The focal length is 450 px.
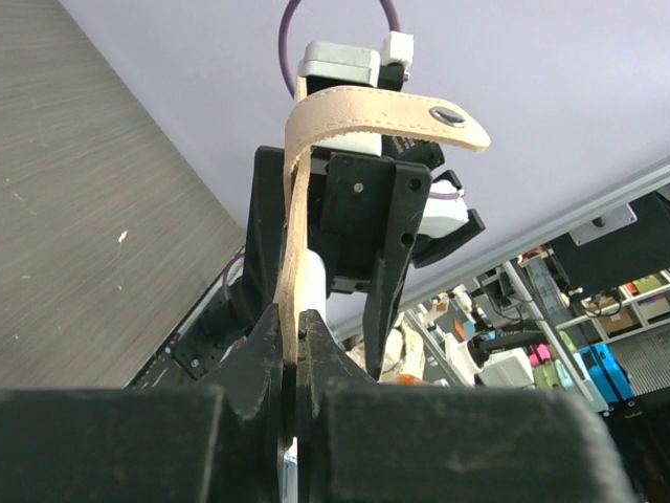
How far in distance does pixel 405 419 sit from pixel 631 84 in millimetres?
892

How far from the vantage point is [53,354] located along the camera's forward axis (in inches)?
18.92

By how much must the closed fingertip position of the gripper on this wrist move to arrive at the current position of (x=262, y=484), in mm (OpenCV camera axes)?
(5, 14, -86)

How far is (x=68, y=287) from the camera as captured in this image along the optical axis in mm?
537

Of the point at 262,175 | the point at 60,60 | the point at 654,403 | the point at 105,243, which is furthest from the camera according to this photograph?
the point at 654,403

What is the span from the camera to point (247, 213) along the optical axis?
937mm

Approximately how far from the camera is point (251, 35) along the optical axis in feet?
2.603

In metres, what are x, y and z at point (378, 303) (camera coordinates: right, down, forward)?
(0.023, 0.029, 0.255)

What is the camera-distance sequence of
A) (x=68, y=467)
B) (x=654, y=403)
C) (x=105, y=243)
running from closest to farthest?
(x=68, y=467), (x=105, y=243), (x=654, y=403)

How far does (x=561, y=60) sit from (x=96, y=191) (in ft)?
2.473

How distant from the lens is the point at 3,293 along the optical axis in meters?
0.466

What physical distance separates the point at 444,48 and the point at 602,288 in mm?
593

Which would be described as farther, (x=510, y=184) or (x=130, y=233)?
(x=510, y=184)

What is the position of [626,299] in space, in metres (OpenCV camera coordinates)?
(2.847, 0.468, 4.663)

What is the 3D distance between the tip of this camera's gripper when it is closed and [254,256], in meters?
0.146

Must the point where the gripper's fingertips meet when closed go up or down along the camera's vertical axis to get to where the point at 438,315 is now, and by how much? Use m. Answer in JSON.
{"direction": "down", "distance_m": 0.191}

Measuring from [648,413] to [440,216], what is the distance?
518.4 centimetres

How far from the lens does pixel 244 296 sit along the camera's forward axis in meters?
0.620

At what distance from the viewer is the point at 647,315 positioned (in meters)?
4.639

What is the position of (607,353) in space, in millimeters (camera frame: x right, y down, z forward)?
(2516, 948, 4389)

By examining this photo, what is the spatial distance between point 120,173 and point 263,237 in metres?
0.567

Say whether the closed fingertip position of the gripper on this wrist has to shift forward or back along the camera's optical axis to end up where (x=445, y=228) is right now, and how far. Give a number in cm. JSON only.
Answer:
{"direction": "forward", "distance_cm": 43.6}

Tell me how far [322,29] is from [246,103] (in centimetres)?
19.1

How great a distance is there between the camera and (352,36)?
2.527 ft

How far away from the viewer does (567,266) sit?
99.9 cm

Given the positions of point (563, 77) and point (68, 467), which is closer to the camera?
point (68, 467)
